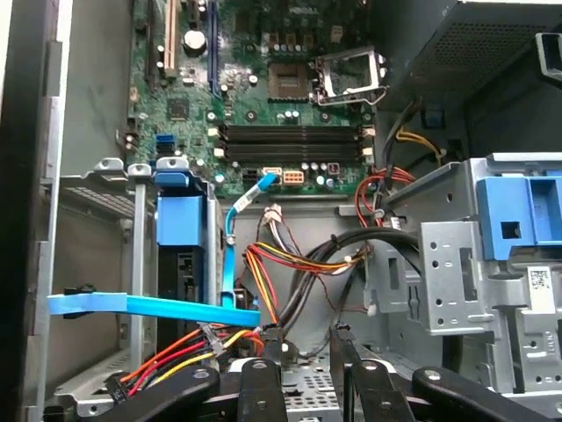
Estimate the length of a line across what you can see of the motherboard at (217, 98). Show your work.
True size ≈ 24.7 cm
Edges: (129, 98), (377, 98)
Size in the image = 377 - 129 = 248 px
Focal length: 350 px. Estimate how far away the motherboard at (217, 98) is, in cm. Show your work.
Depth = focal length · true size / size in the image = 350 · 24.7 / 248 = 34.9 cm
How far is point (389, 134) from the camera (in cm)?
35.5
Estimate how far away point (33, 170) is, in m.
0.170
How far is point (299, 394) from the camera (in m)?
0.193
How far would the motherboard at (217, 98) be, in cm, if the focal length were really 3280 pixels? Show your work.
Depth = focal length · true size / size in the image = 3280 · 24.7 / 248 = 326.7 cm
